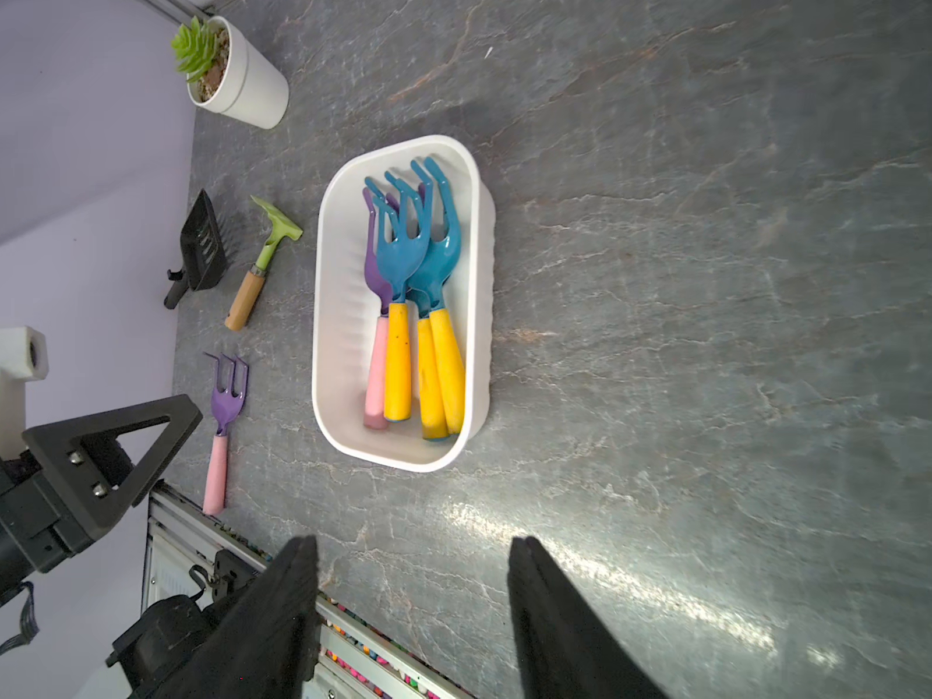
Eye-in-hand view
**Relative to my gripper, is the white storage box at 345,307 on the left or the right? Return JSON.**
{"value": "left"}

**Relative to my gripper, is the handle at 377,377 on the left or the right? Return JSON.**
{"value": "left"}

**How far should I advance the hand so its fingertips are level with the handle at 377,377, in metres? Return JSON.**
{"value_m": 0.254}

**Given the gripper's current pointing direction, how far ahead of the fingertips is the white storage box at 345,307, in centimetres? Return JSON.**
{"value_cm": 29.8}

